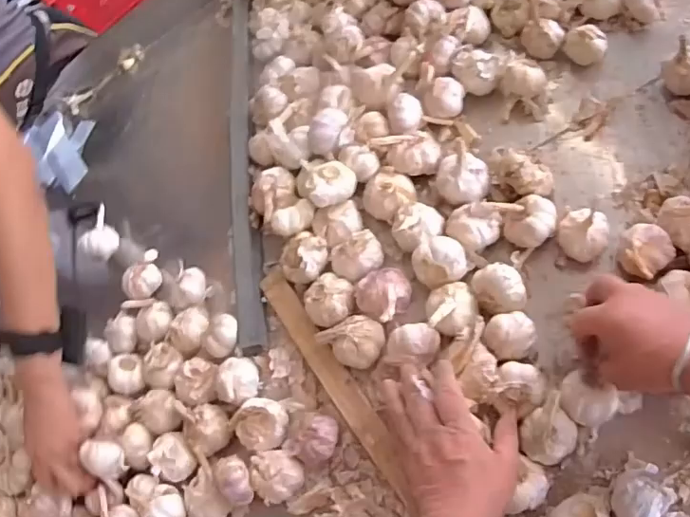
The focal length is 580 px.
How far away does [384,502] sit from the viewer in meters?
0.510

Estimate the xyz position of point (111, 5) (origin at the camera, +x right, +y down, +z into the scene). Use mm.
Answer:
(-860, -903, 1832)

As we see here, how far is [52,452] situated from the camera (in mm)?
548

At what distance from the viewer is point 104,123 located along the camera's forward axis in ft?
2.945

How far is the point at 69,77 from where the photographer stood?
0.917m

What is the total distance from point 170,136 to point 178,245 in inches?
8.86

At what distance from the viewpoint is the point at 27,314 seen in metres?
0.535

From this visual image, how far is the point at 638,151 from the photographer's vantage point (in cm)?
55.7

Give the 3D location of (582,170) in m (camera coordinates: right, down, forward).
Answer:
(0.246, -0.094, 0.568)

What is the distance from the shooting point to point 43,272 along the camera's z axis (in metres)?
0.543

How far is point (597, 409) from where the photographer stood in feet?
1.472

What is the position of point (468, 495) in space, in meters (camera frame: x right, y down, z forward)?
(0.091, 0.181, 0.412)

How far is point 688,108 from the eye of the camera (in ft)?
1.781

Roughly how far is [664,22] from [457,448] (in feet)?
1.814
